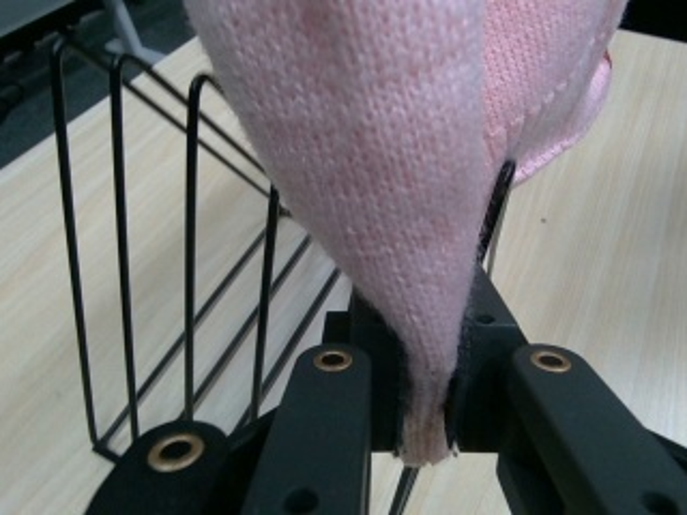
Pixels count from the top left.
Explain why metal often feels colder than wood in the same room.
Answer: Metal conducts heat away from your skin faster than wood does.
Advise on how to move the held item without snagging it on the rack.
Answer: Lift it well clear of the wires before moving it sideways.
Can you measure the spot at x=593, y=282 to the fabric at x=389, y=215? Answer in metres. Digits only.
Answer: 0.285
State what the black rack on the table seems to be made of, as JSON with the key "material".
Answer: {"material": "metal wire"}
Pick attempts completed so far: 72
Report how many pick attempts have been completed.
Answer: 72 pick attempts
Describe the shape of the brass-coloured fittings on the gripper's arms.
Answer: Round, ring-like
